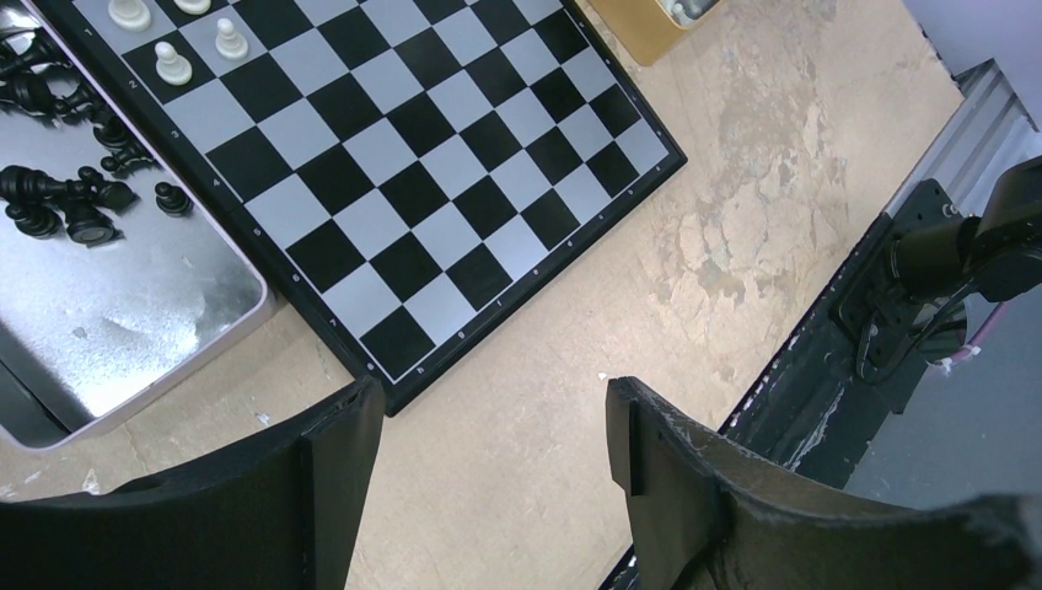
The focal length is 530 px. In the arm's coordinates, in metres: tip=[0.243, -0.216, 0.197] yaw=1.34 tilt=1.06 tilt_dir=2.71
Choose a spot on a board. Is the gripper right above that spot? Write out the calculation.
Board: at (424, 141)
Spot straight below the gripper: (416, 395)
Gap right in the picture ≈ -0.004 m
Gap up in the picture ≈ 0.152 m
Picture right, in the arm's axes = (cos(yaw), sin(yaw)) = (cos(1.34), sin(1.34)) = (0.229, 0.973)
Picture up, in the arm's axes = (-sin(yaw), cos(yaw)) = (-0.973, 0.229)
Move = gap right * picture right + gap up * picture up = -0.004 * (0.229, 0.973) + 0.152 * (-0.973, 0.229) = (-0.149, 0.031) m
New position = tip + move = (0.243, -0.216) + (-0.149, 0.031) = (0.094, -0.185) m
Length of the move = sqrt((-0.149)^2 + 0.031^2) = 0.152 m
Lined up (within 0.02 m)? 0.152 >= 0.02, so no
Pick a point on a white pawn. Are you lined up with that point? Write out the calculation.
White pawn: at (171, 64)
Spot straight below the gripper: (416, 395)
Gap right in the picture ≈ -0.136 m
Gap up in the picture ≈ 0.165 m
Picture right, in the arm's axes = (cos(yaw), sin(yaw)) = (cos(1.34), sin(1.34)) = (0.229, 0.973)
Picture up, in the arm's axes = (-sin(yaw), cos(yaw)) = (-0.973, 0.229)
Move = gap right * picture right + gap up * picture up = -0.136 * (0.229, 0.973) + 0.165 * (-0.973, 0.229) = (-0.192, -0.095) m
New position = tip + move = (0.243, -0.216) + (-0.192, -0.095) = (0.051, -0.311) m
Length of the move = sqrt((-0.192)^2 + (-0.095)^2) = 0.214 m
Lined up (within 0.02 m)? 0.214 >= 0.02, so no
